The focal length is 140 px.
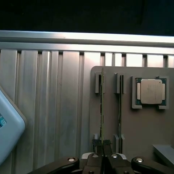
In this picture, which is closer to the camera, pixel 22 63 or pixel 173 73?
pixel 173 73

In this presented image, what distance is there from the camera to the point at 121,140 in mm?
234

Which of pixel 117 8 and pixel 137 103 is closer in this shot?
pixel 137 103

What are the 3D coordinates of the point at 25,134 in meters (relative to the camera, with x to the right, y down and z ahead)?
(-0.115, 0.088, 0.270)

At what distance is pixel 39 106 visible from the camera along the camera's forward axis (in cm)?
27.2

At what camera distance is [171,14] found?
1.106 metres

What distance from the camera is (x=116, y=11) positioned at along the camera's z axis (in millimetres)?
1118

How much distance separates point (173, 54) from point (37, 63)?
0.858 ft

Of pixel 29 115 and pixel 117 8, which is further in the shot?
pixel 117 8

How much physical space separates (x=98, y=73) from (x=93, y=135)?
0.371 ft

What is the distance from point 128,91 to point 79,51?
0.119 m

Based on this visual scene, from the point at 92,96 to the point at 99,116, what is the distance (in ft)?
0.130

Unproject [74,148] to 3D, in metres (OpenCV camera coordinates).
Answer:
(-0.022, 0.113, 0.263)

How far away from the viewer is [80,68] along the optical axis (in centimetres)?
27.2

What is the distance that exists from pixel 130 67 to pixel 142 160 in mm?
195

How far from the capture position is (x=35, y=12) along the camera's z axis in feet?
3.742

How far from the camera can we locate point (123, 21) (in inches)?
43.70

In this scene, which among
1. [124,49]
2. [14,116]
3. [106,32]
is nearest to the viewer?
[14,116]

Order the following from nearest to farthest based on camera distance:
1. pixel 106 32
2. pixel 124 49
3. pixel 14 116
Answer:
pixel 14 116 < pixel 124 49 < pixel 106 32

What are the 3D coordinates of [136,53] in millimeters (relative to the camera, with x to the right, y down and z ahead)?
(94, -64, 267)

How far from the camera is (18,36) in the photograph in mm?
280

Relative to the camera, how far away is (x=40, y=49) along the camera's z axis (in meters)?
0.276

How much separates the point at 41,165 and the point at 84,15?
1113 mm
